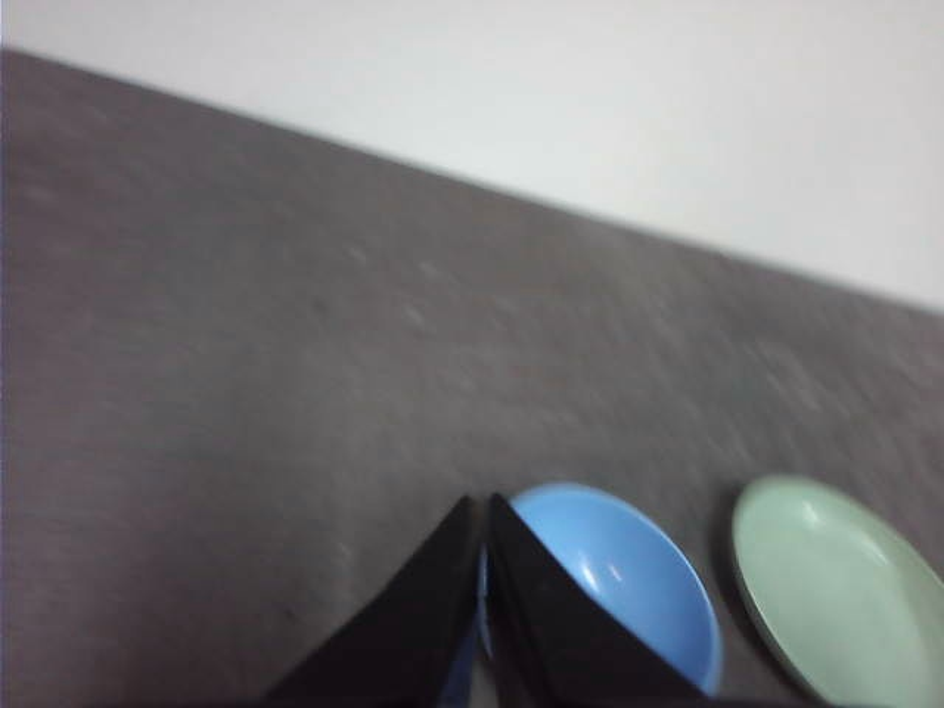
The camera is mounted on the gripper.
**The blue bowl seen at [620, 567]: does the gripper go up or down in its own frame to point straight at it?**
down

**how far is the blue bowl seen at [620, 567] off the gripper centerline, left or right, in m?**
right by 0.08

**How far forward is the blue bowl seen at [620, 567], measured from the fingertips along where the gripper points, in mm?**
230

